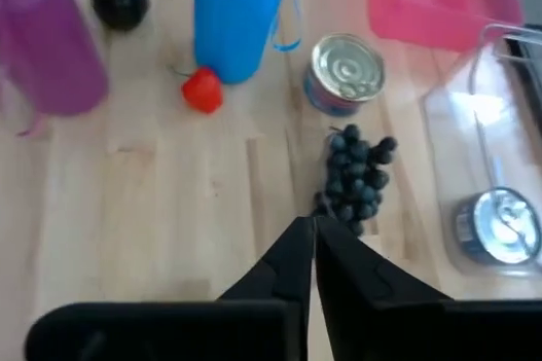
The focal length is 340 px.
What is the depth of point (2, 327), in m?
0.252
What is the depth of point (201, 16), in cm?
29.0
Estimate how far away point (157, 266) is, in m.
0.291
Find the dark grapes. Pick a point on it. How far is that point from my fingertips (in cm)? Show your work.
Where the fingertips would meet: pixel (319, 234), depth: about 10.9 cm
Dark grapes: pixel (356, 179), depth: about 32.0 cm
Forward = object depth - fingertip depth = 32.0 - 10.9 = 21.1 cm
Right of the fingertips: about 5.6 cm
Down from the fingertips: about -1.7 cm
Straight-line distance = sqrt(forward^2 + right^2 + down^2) = sqrt(21.1^2 + 5.6^2 + (-1.7)^2) = 21.9 cm
